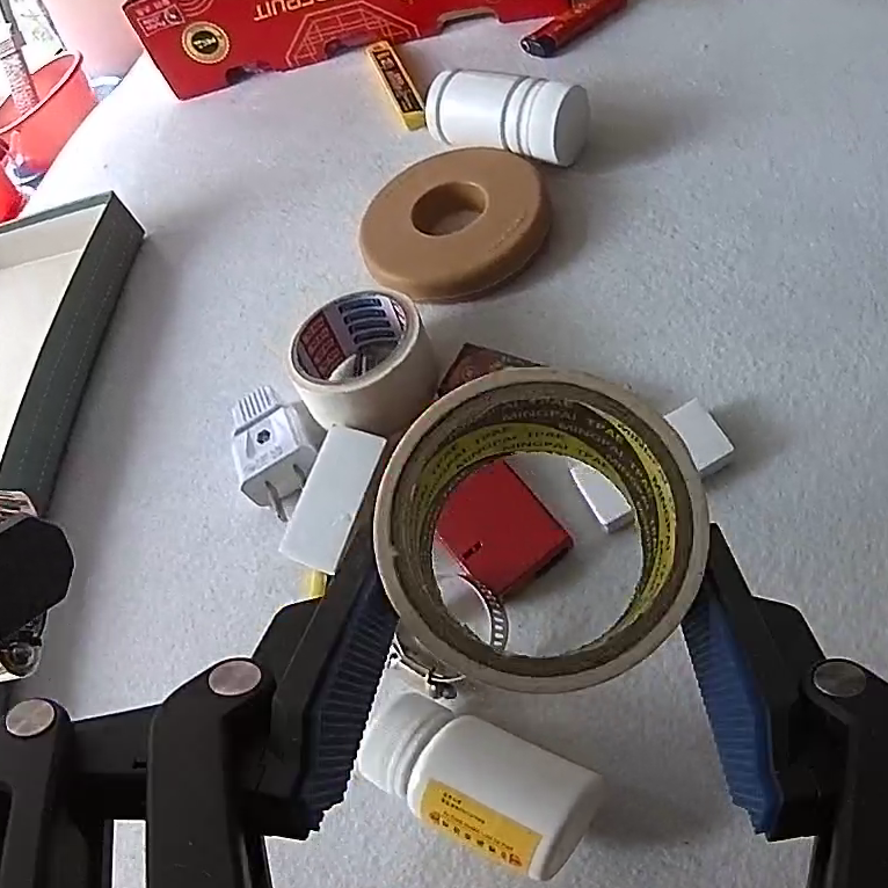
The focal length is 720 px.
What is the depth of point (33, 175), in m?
1.298
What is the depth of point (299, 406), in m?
0.274
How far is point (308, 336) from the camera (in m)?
0.257
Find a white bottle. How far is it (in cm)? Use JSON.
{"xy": [475, 781], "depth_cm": 15.8}
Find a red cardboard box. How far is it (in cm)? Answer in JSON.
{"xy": [231, 7], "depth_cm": 38.0}
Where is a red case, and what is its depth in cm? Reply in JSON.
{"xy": [495, 525], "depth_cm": 22.3}
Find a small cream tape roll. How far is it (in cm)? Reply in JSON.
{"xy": [533, 409], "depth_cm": 11.0}
